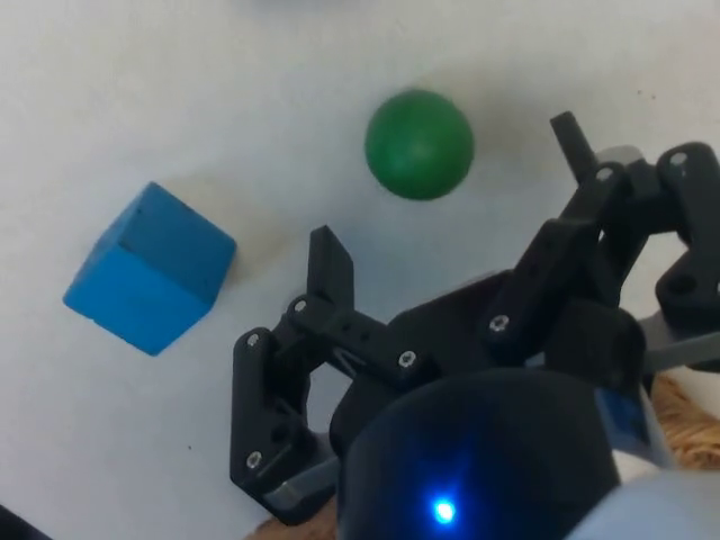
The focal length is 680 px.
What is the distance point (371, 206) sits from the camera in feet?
1.053

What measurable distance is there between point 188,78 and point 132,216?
0.064m

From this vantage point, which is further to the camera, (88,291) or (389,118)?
(88,291)

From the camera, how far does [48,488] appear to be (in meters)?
0.497

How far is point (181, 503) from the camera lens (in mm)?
498

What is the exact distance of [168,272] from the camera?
0.295 m

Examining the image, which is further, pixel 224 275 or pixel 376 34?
pixel 224 275

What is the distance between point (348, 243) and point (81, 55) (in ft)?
0.464

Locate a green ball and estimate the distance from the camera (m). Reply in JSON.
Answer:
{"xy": [420, 144], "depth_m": 0.252}

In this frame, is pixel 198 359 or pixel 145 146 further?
pixel 198 359

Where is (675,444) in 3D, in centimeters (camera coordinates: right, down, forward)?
(13.9, 7.3, 30.8)

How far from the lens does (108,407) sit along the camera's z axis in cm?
43.2

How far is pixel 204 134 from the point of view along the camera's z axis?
30.3 cm

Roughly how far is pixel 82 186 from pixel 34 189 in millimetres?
25

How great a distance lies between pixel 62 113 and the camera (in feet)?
0.990

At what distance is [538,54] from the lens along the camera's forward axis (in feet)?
0.884

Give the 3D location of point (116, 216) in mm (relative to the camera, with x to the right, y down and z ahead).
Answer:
(-120, -32, 335)

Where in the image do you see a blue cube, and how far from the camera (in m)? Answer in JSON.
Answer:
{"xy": [151, 270], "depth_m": 0.291}

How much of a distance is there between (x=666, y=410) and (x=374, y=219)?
17.3 centimetres
